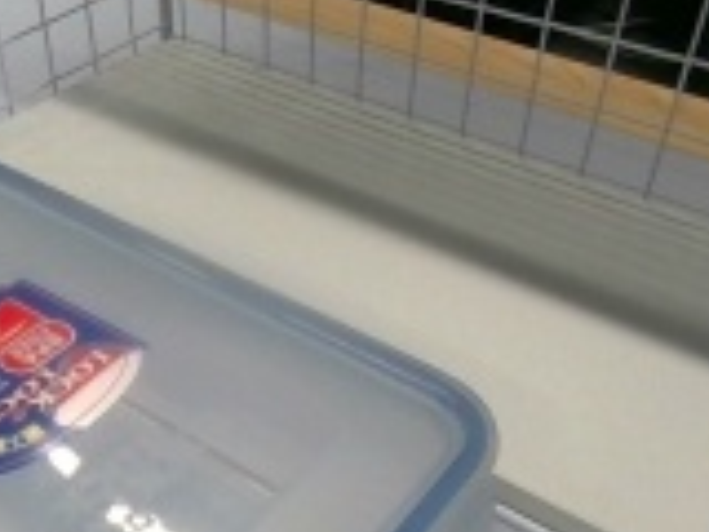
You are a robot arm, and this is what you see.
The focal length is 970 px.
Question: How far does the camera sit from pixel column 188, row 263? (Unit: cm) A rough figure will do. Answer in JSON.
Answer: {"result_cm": 23}

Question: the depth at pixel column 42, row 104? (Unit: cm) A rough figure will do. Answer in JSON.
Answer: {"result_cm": 41}

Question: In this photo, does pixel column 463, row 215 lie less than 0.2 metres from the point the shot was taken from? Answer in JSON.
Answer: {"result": false}

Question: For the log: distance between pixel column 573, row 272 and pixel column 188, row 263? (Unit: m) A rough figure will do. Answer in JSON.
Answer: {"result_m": 0.15}

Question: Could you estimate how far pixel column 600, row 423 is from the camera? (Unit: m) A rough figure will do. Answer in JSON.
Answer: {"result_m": 0.28}

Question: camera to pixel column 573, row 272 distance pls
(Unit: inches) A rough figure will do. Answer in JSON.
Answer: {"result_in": 13}

